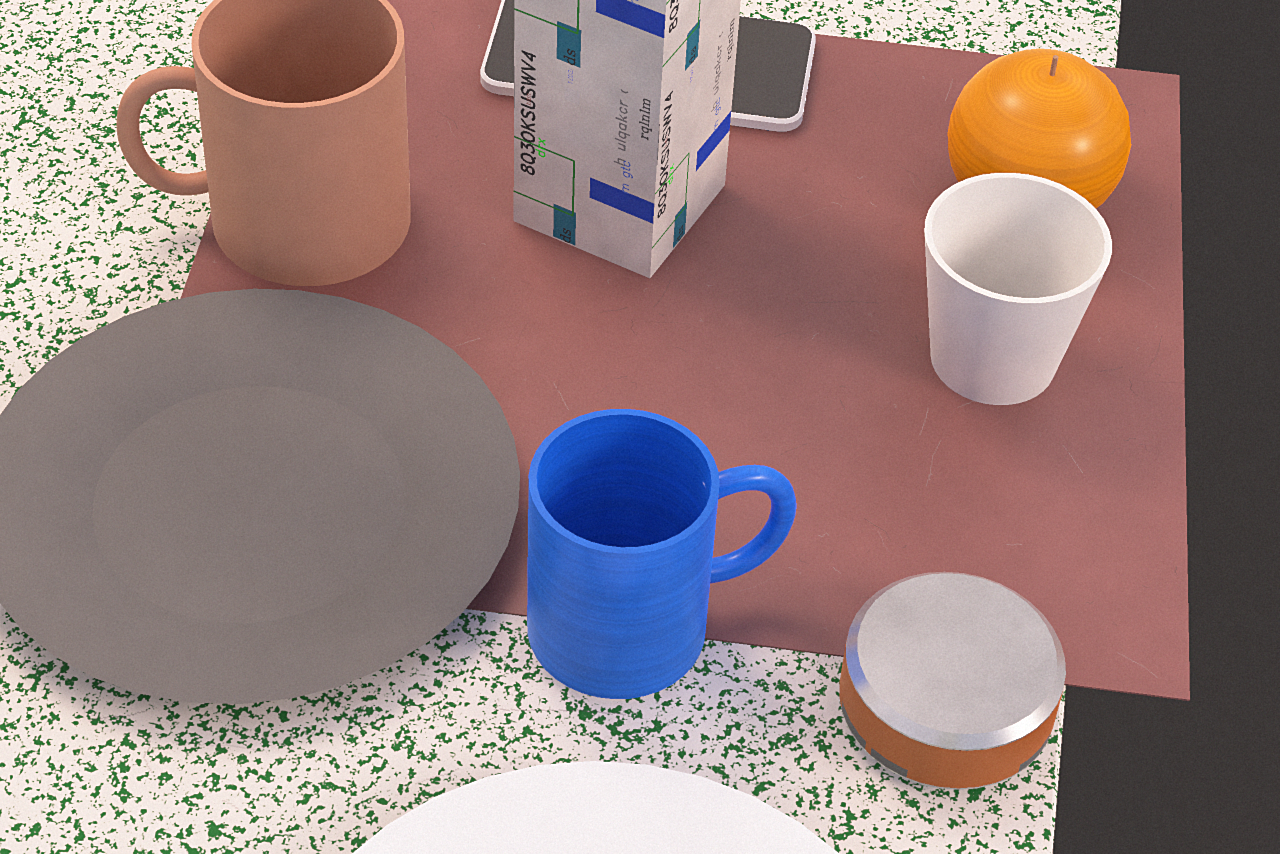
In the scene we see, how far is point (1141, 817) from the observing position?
82.56 inches

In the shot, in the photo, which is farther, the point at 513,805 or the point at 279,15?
the point at 279,15

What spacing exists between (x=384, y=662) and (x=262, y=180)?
0.776 feet

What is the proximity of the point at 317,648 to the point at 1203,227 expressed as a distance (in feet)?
5.678

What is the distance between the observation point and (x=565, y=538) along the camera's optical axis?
0.948 metres

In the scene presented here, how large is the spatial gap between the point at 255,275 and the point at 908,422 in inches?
11.83

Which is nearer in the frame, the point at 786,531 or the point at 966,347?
the point at 786,531

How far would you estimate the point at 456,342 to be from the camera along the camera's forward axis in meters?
1.137

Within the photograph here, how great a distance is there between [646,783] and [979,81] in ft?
1.270

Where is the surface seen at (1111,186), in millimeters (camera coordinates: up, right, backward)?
(109, 214, -1168)

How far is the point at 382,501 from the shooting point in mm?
1069

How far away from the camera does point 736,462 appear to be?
1.096m

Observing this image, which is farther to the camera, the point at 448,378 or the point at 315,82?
the point at 315,82

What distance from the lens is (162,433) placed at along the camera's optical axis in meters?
1.089

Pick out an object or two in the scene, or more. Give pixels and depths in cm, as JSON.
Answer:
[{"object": "cup", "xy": [1012, 258], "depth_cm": 113.7}, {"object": "mug", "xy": [632, 593], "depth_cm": 96.1}]

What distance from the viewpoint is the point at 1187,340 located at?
2463 millimetres

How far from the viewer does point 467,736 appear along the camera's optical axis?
3.273ft

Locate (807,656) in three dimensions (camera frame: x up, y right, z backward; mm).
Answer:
(-92, 67, -1030)
